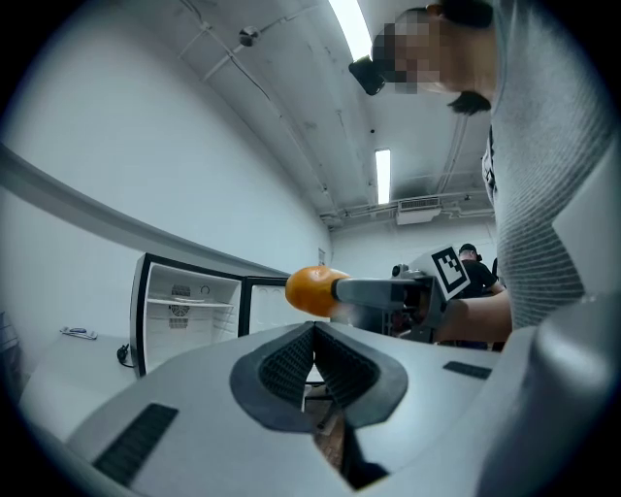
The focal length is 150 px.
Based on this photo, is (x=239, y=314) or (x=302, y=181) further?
(x=302, y=181)

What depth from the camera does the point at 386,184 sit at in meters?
2.125

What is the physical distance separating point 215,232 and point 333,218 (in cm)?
296.9

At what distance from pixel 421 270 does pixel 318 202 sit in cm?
324.4

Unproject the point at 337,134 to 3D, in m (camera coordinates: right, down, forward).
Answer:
(0.406, -1.754, 1.917)

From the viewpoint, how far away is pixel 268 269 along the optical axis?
189.7 centimetres

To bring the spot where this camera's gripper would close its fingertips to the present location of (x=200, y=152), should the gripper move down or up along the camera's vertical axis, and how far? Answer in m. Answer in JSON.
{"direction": "up", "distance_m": 0.950}

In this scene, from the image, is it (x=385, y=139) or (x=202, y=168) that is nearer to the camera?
(x=202, y=168)

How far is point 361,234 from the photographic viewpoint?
12.416 feet

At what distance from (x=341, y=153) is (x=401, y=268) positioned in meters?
2.641

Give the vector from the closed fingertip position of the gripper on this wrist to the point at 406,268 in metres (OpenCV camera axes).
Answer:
(0.129, -0.024, 0.079)

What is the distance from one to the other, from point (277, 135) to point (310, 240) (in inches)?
76.53

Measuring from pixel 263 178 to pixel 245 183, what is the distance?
14.63 inches

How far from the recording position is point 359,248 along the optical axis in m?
3.681

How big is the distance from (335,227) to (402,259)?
1.972 meters

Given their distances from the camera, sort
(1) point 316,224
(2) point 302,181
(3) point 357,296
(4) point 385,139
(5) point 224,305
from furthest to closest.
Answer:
(1) point 316,224 → (2) point 302,181 → (4) point 385,139 → (5) point 224,305 → (3) point 357,296

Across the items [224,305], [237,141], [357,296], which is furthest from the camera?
[237,141]

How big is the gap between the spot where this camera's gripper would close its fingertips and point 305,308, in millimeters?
48

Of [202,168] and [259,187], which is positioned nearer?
[202,168]

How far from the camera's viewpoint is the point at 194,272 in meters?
0.450

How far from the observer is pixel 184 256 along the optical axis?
103.1 cm

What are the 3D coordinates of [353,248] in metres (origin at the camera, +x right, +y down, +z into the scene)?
(1.120, 0.008, 3.745)

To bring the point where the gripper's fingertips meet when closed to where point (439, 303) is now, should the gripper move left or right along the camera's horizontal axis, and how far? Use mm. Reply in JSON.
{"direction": "right", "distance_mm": 132}

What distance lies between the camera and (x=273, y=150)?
203.4cm

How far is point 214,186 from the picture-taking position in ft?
3.986

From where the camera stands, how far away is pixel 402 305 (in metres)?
0.131

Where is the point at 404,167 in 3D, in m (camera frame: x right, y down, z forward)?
(1.822, -1.573, 2.373)
